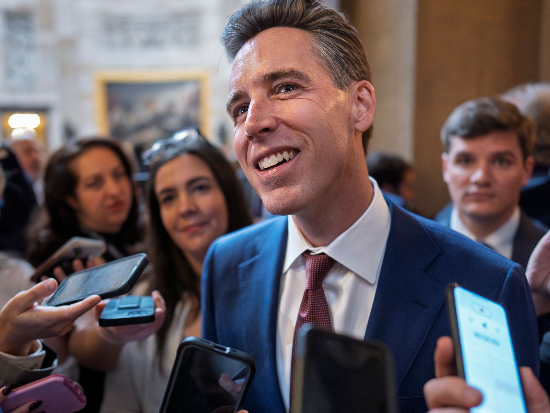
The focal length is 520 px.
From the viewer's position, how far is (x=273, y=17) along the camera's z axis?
1.51 m

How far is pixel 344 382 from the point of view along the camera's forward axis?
2.43 ft

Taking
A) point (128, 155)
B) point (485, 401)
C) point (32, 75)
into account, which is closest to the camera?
point (485, 401)

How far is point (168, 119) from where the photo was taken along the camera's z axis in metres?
14.4

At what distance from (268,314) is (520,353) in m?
0.68

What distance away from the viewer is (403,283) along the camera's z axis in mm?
1411

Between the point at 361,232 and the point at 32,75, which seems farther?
the point at 32,75

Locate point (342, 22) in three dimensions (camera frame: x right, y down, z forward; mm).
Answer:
(201, -544, 1552)

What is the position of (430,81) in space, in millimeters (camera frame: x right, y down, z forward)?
(1270, -1018, 4277)

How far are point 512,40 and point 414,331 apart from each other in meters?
4.14

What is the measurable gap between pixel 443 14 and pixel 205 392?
156 inches

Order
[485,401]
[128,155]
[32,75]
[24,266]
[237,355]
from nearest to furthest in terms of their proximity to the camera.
1. [485,401]
2. [237,355]
3. [24,266]
4. [128,155]
5. [32,75]

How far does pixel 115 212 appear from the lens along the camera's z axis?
2.99 meters

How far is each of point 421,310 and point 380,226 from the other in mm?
276

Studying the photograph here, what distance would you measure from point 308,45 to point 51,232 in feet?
6.69

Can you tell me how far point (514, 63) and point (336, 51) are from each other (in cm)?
383

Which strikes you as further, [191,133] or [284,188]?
[191,133]

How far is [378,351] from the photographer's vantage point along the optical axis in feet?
2.49

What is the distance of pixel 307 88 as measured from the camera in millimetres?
1426

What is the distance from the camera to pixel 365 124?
1.55 metres

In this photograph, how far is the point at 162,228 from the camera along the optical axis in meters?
2.51

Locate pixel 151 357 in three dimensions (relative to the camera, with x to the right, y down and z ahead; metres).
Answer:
(-0.51, 0.62, 2.09)

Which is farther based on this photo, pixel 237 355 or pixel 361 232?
pixel 361 232
